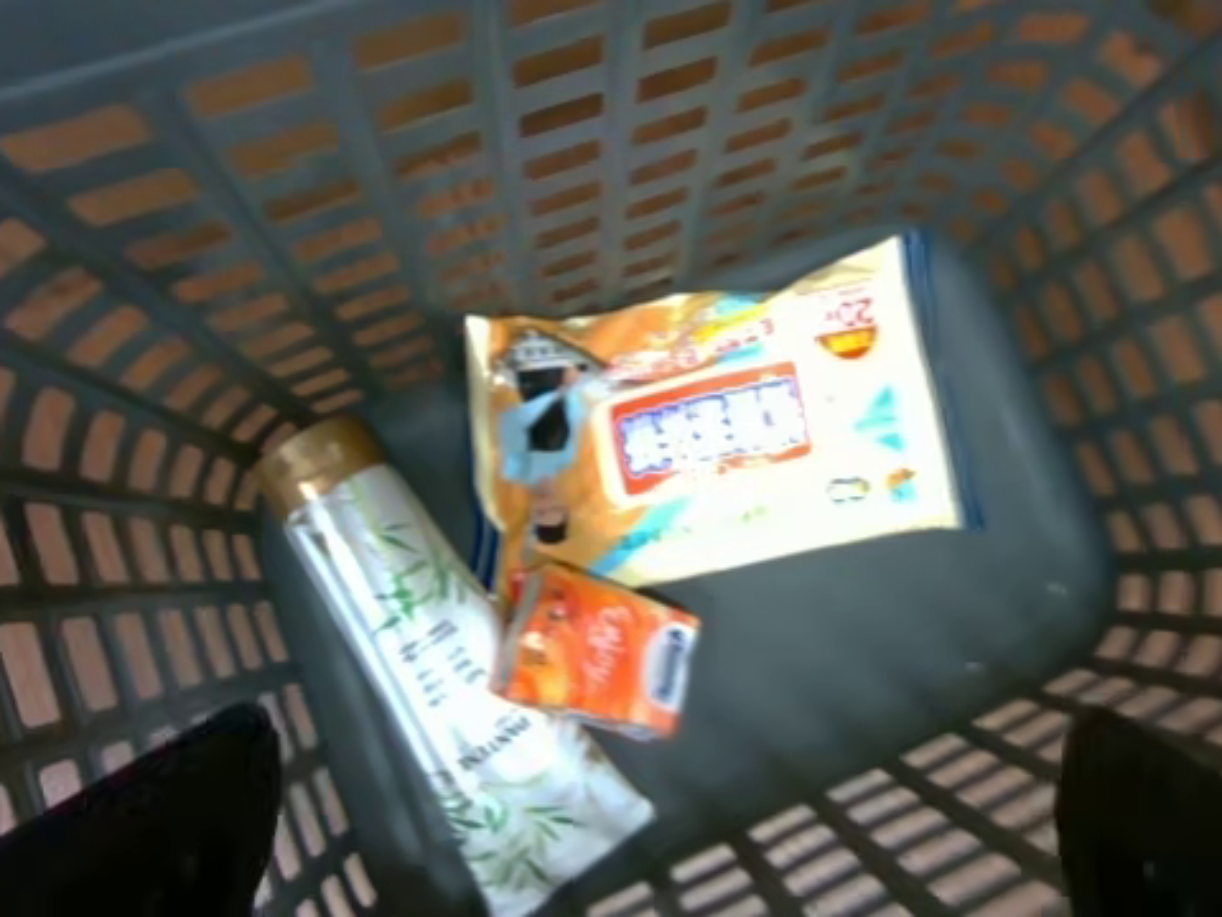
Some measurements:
Looking at the image, the small orange carton at pixel (599, 648) is positioned relative to the orange-and-white snack pouch at pixel (716, 419) in this vertical direction: down.
In this shot, the vertical image direction of the orange-and-white snack pouch at pixel (716, 419) with respect to the gold-capped bottle at pixel (439, 689) is up.
Carrying the orange-and-white snack pouch at pixel (716, 419) to the gold-capped bottle at pixel (439, 689) means a horizontal move to the left in the frame.
